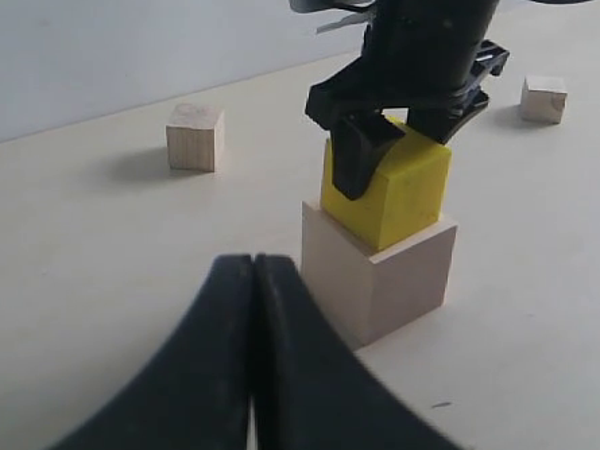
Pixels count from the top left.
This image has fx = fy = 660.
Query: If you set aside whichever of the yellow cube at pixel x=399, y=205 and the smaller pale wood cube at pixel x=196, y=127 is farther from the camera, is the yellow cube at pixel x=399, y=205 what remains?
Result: Yes.
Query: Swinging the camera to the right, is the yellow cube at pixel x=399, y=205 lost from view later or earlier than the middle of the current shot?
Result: Later.
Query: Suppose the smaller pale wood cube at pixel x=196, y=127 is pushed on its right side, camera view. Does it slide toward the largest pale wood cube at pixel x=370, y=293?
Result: No.
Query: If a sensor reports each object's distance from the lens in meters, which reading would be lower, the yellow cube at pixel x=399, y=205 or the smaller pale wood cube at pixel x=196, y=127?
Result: The yellow cube.
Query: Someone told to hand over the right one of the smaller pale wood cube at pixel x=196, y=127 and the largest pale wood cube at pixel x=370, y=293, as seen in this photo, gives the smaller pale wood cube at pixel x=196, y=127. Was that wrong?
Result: Yes.
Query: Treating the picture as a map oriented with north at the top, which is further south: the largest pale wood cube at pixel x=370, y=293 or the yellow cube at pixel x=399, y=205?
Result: The largest pale wood cube.
